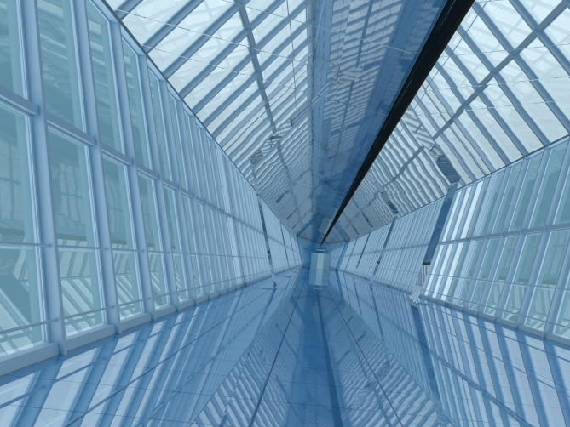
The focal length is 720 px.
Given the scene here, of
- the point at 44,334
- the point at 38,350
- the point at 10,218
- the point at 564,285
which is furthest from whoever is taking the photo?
the point at 44,334

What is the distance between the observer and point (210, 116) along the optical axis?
18.8 m

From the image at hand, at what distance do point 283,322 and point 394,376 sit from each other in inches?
204

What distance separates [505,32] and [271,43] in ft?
11.8

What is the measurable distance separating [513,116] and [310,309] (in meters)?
6.36

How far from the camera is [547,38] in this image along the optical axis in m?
8.27

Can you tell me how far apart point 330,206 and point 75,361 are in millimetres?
29810

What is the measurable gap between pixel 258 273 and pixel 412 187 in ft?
22.0

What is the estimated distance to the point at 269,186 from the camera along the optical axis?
35.7m

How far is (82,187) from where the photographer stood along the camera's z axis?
25.6m

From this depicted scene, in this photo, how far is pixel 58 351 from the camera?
7230 millimetres

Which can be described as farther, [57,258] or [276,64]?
[276,64]

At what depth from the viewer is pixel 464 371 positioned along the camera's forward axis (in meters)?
8.68

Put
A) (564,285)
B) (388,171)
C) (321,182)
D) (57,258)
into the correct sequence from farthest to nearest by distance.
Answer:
(321,182) > (388,171) > (564,285) > (57,258)

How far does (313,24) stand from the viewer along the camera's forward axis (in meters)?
8.68

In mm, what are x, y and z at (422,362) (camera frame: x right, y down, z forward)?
(1619, 1690, 9102)

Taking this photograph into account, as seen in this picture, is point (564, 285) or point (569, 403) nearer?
point (569, 403)

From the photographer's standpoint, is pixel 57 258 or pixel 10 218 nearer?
pixel 57 258

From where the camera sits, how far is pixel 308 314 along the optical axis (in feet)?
50.5

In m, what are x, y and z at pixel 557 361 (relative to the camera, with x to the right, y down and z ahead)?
(3.76, 1.98, 10.60)

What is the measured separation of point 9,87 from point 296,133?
19.9m

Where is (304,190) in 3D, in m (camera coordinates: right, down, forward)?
(0.86, -1.01, 32.32)

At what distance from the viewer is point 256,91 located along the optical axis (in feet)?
45.7
